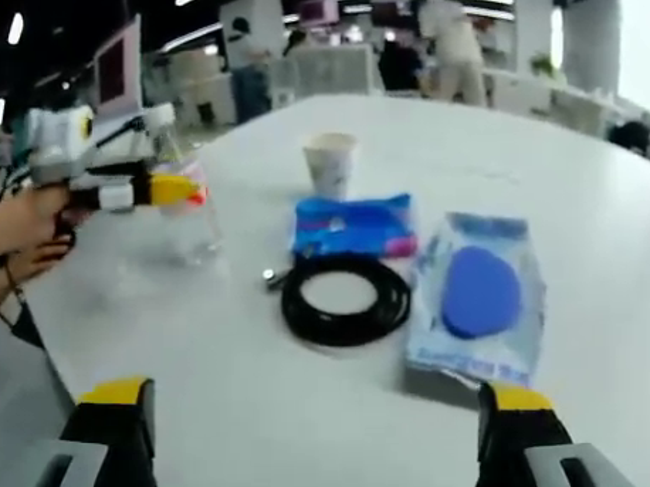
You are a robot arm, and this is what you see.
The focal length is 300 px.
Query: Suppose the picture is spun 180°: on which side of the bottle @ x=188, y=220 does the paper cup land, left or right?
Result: left
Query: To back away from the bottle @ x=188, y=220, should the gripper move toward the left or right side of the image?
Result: right
